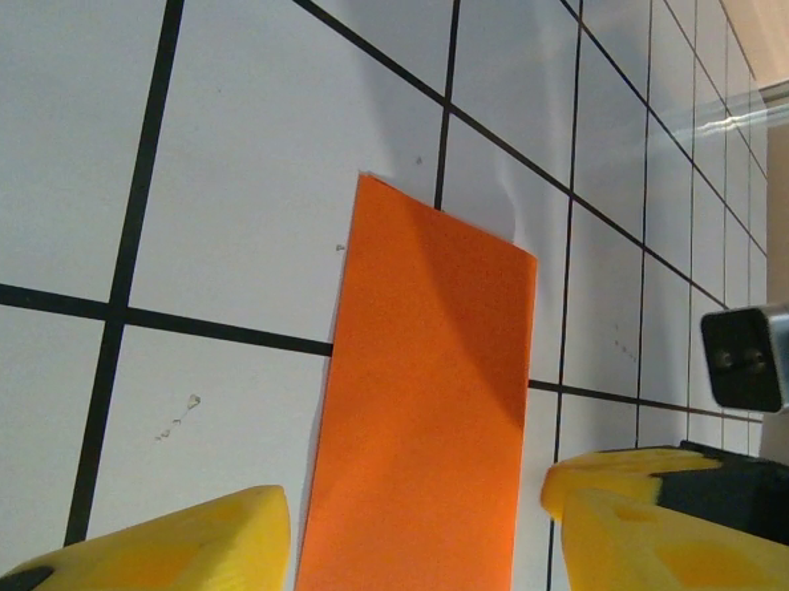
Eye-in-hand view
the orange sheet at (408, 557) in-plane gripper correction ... left: 0.2 in, down: 3.1 in
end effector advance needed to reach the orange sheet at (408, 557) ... 2.2 in
